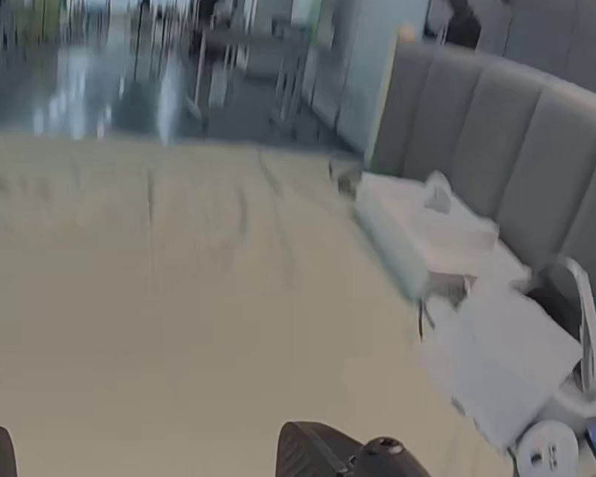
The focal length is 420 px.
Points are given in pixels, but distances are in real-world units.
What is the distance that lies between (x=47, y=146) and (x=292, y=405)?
737mm

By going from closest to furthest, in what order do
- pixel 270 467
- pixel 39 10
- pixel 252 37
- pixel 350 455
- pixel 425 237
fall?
pixel 350 455 < pixel 270 467 < pixel 425 237 < pixel 252 37 < pixel 39 10

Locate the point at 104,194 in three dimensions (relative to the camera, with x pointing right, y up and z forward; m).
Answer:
(-0.312, 0.075, 0.642)

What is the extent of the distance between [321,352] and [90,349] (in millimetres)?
247

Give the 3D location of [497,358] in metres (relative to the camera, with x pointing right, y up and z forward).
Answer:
(0.245, -0.132, 0.470)

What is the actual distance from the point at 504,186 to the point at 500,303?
1.035 ft

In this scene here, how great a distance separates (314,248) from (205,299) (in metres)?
0.239

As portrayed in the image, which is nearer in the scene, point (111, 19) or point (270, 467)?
point (270, 467)

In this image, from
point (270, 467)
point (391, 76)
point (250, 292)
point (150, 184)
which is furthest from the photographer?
point (391, 76)

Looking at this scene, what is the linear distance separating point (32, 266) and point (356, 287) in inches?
17.12

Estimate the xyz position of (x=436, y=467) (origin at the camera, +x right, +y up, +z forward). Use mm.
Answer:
(150, -210, 371)

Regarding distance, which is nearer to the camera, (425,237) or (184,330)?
(184,330)

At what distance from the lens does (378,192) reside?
0.784 metres

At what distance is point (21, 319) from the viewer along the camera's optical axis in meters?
0.358

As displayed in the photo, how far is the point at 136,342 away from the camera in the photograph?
0.392m

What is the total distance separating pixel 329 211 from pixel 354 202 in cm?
6.1

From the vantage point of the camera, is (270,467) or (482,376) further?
(482,376)

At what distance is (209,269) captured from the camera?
0.544 metres

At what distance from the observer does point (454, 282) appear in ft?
2.005

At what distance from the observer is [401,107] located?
105.3cm

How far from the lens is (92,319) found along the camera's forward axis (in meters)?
0.395

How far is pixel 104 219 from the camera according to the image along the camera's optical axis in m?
0.578

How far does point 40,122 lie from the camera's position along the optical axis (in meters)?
2.499
